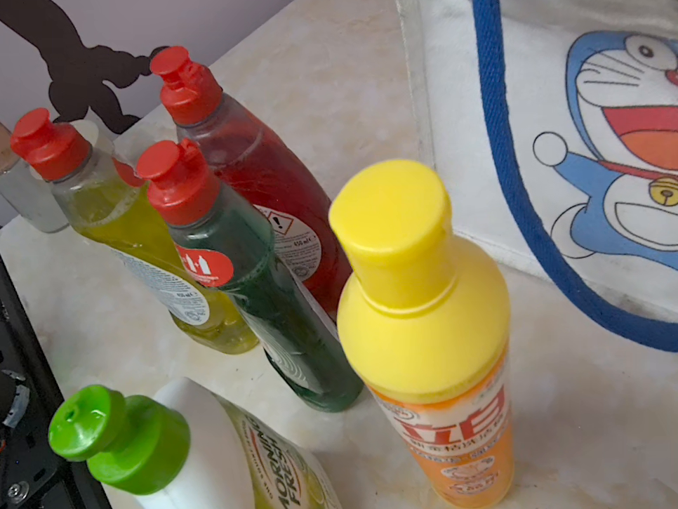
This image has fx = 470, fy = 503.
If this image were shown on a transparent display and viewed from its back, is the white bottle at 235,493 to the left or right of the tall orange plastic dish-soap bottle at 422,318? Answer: Right
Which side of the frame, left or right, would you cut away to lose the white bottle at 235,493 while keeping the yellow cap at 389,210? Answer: Left
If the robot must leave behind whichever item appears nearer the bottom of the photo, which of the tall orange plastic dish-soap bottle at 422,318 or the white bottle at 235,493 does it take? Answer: The tall orange plastic dish-soap bottle
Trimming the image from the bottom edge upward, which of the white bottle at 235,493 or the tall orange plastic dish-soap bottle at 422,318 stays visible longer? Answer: The tall orange plastic dish-soap bottle
